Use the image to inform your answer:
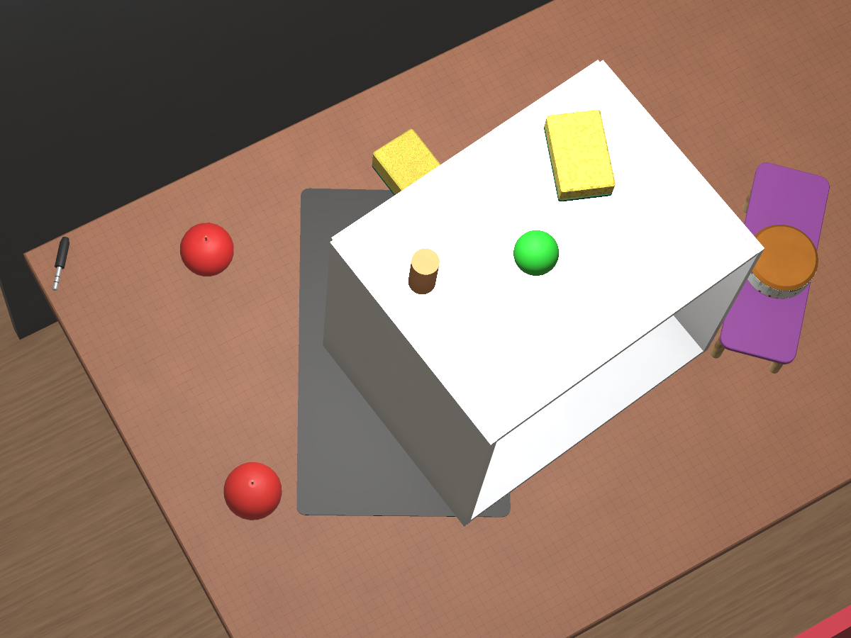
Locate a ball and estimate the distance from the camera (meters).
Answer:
(536, 252), 2.238 meters

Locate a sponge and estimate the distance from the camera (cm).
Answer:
(579, 155), 230.1 cm

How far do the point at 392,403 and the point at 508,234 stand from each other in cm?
27.7

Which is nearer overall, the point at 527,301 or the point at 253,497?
the point at 527,301

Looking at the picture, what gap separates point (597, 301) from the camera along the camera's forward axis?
2274 millimetres

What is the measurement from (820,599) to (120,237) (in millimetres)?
1238

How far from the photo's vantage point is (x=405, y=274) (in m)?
2.270

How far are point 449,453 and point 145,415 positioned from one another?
397mm

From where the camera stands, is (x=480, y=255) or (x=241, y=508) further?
(x=241, y=508)

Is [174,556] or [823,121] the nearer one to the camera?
[823,121]

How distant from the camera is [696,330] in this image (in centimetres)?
258.0

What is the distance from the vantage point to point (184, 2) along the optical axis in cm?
258.7

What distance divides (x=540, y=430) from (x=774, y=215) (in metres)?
0.388

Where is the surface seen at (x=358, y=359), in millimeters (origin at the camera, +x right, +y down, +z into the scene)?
(-78, 46, 2468)

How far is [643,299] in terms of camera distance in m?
2.278

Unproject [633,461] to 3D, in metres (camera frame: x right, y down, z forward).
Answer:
(0.249, 0.171, 2.554)

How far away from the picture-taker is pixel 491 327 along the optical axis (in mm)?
2255

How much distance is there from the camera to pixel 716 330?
2.539 m

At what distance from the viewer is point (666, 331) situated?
2.605 metres
